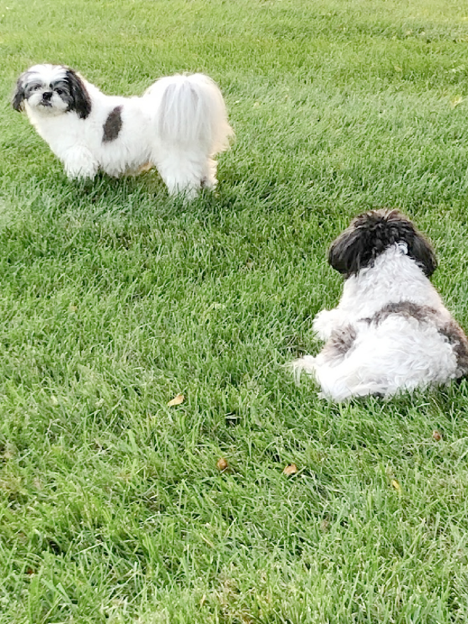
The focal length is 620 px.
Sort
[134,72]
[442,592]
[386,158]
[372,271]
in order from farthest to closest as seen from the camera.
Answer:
[134,72] > [386,158] > [372,271] > [442,592]

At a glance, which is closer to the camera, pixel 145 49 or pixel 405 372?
pixel 405 372

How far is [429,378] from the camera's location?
9.07ft

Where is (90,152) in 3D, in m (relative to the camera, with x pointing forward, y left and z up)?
(5.03, 1.16, 1.29)

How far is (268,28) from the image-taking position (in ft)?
33.8

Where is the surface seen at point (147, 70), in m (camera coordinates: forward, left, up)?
(8.14, 1.13, 3.16)

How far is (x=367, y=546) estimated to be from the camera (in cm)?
212

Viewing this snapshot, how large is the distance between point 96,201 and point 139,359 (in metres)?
2.14

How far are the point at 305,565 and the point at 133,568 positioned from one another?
597mm

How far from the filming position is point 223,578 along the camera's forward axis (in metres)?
2.10

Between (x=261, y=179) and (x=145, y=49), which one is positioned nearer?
(x=261, y=179)

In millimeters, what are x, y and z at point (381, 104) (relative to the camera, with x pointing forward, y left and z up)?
(6844, -1627, 2284)

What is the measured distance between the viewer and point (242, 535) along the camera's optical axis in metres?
2.25

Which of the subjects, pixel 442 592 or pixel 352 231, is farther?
pixel 352 231

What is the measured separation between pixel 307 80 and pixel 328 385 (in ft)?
19.2

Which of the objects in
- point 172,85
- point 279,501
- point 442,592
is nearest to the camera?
point 442,592

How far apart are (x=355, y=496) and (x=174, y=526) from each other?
69 cm

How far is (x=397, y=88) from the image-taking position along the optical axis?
24.2ft

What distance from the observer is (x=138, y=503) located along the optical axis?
7.91 ft

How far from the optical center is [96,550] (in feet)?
7.36

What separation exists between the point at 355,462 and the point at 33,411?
1465mm

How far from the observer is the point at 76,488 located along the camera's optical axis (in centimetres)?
244

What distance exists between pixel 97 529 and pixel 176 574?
36cm
